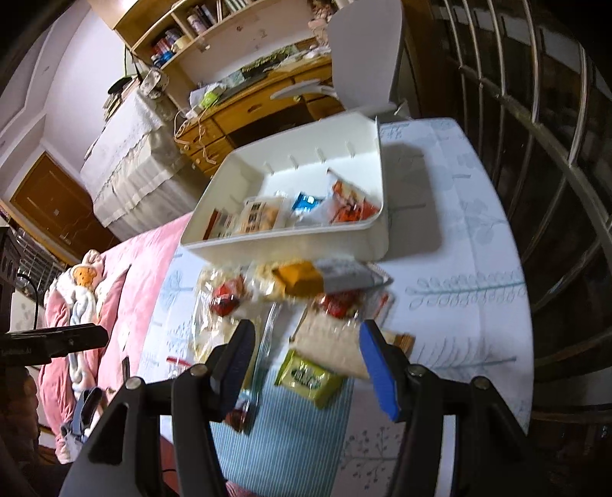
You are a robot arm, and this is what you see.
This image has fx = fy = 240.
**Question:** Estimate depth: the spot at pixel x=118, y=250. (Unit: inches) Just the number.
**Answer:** 45.3

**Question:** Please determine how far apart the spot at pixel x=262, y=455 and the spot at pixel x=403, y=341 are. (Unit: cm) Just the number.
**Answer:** 22.4

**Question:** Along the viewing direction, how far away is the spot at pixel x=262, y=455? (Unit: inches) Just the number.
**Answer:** 8.5

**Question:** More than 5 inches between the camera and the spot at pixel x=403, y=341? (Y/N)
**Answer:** Y

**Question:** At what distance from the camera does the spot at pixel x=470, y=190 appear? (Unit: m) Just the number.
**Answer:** 0.277

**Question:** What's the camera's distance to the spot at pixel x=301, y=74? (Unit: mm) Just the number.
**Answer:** 820

